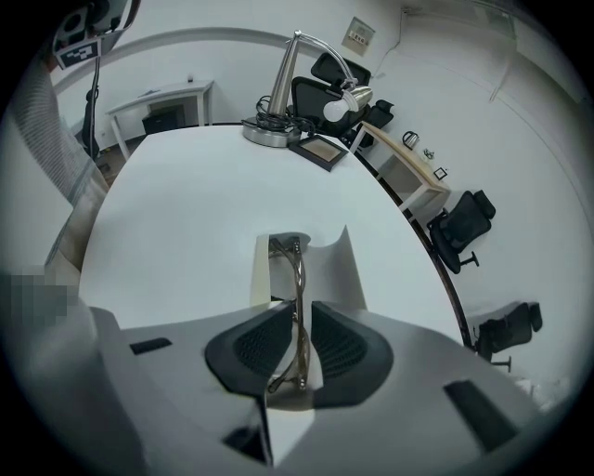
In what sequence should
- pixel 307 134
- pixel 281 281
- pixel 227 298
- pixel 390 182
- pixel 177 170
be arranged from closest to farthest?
pixel 227 298, pixel 281 281, pixel 177 170, pixel 307 134, pixel 390 182

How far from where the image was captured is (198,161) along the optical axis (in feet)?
0.734

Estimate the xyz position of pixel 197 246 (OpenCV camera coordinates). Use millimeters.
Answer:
(-129, 15, 148)

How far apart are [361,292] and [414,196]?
1.417 m

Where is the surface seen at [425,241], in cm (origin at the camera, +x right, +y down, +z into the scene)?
(185.6, 9.9, 166.6)

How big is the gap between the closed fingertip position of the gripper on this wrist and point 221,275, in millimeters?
90

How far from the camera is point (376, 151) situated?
7.094 feet

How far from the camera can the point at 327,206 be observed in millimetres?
254

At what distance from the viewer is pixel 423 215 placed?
5.394 feet

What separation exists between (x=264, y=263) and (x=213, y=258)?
0.065 metres

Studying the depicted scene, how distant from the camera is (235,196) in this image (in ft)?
0.674

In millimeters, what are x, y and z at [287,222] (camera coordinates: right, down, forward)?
(-21, -18, 209)

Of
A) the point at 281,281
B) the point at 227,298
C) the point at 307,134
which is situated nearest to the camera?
the point at 227,298

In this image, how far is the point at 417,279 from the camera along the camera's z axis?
22.4 cm

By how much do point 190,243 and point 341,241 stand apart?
18.7 centimetres

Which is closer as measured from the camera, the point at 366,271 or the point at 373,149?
the point at 366,271

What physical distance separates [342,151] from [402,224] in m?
0.285

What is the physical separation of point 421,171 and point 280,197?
1351 millimetres

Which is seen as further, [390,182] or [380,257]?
[390,182]

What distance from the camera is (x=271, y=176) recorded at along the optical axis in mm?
256

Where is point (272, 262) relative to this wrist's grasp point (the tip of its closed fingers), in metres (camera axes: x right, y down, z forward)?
(-0.029, -0.018, 0.065)

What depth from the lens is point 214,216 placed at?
177 mm

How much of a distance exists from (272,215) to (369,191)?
0.900 feet

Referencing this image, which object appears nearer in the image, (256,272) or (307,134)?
(256,272)

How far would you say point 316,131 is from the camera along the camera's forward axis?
1.010 m

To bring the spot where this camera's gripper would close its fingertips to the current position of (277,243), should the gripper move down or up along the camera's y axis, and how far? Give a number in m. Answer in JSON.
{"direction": "up", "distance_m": 0.042}

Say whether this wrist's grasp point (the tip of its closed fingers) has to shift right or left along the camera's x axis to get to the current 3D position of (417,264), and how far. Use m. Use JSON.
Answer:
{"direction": "right", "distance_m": 0.258}
